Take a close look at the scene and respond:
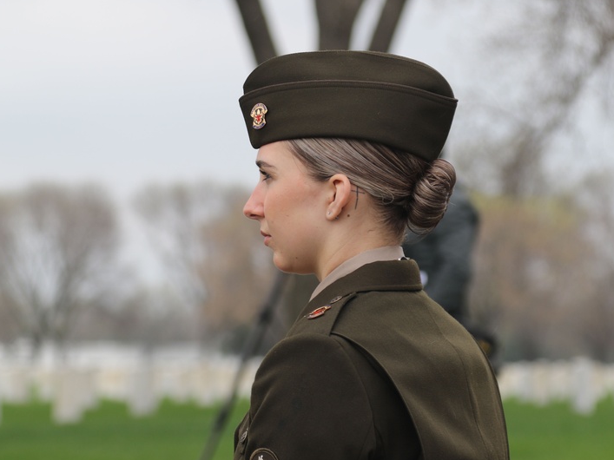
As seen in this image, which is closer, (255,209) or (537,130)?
(255,209)

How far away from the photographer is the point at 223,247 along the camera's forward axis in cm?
6315

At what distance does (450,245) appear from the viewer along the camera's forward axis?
267 inches

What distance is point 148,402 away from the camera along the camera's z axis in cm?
1965

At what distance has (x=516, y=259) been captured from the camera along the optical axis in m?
53.7

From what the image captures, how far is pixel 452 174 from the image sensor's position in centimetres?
214

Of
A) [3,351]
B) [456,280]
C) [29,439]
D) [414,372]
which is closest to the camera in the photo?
[414,372]

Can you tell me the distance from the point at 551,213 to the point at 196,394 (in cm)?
3185

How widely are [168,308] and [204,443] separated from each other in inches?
2446

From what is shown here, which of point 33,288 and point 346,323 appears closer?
point 346,323

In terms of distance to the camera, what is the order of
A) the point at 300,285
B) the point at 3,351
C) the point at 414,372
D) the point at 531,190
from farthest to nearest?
the point at 3,351, the point at 531,190, the point at 300,285, the point at 414,372

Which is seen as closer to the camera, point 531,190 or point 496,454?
point 496,454

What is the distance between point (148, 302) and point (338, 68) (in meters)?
72.0

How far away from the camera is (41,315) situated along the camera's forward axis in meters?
63.3

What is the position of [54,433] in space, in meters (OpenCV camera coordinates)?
(-3.07, 2.48, 14.68)

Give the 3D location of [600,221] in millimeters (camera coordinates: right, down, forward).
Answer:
(13926, -391, 56824)

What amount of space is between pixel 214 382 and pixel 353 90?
2388 cm

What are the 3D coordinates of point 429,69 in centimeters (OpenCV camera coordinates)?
(22, -29, 218)

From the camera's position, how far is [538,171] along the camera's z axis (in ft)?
63.5

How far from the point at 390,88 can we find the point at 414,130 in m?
0.08

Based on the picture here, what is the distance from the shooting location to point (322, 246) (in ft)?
6.95

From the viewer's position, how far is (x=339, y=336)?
1932 millimetres

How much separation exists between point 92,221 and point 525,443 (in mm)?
52576
